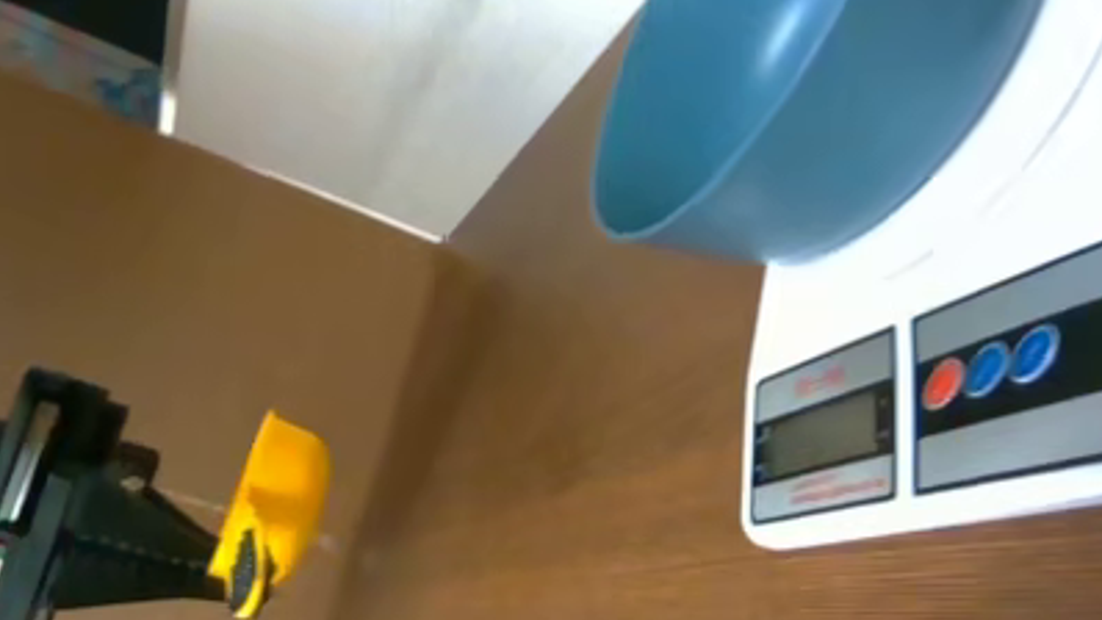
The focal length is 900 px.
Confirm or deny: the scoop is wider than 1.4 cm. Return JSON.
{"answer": true}
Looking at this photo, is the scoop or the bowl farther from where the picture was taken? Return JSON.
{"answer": "scoop"}
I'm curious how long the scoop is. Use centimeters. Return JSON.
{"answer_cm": 6.9}
